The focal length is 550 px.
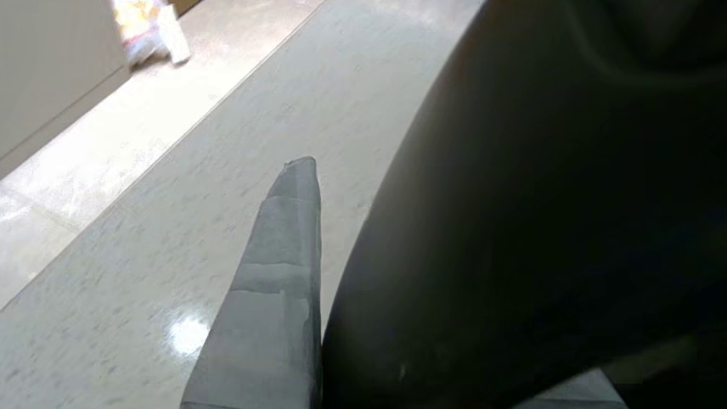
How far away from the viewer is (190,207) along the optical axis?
39.0cm

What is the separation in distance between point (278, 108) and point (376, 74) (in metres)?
0.10

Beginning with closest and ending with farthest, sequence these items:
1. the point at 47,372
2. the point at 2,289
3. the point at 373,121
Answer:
the point at 47,372 < the point at 373,121 < the point at 2,289

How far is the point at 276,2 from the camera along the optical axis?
2277 millimetres

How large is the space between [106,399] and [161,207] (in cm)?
13.8

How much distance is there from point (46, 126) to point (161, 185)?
4.553 ft

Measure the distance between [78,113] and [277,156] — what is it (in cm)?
147.3

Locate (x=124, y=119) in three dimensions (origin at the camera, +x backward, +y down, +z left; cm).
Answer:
(-170.0, -27.0, 75.2)

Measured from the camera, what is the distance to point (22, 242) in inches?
52.84

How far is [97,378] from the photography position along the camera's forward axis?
0.31m

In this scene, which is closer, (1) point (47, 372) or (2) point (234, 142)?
(1) point (47, 372)

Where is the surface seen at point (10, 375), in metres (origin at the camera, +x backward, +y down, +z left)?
(-0.304, 0.099, 0.203)

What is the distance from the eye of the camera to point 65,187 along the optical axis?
1480 mm

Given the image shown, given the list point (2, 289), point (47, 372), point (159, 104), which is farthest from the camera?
point (159, 104)

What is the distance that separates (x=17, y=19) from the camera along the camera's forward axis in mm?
1335

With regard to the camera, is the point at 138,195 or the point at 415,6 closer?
the point at 138,195

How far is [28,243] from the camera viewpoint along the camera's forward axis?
134.1 cm

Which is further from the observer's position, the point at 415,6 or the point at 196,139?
the point at 415,6

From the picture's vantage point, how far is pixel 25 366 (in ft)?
1.01

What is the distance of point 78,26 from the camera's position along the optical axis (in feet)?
5.03

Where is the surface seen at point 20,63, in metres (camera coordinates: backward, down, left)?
(-1.388, -0.372, 0.897)

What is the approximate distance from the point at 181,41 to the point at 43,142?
0.61 metres

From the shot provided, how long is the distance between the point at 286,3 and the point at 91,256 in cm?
211.0
